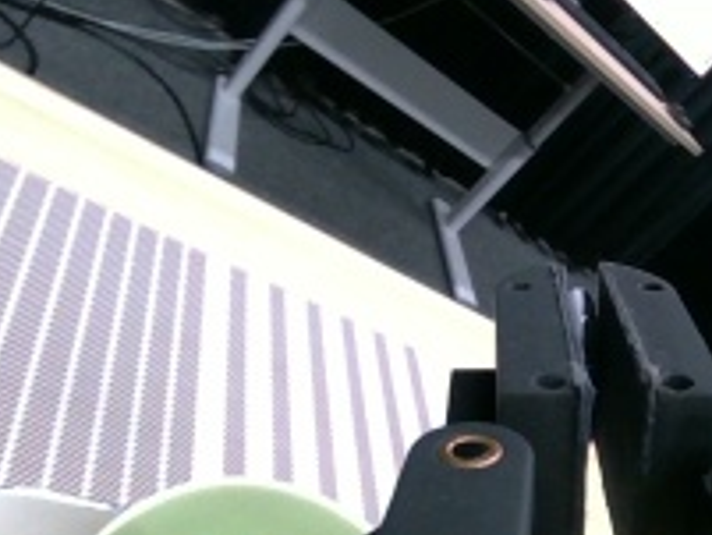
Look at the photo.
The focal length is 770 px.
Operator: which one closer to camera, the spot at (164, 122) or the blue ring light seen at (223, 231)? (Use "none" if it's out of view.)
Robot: none
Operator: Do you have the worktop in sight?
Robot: Yes
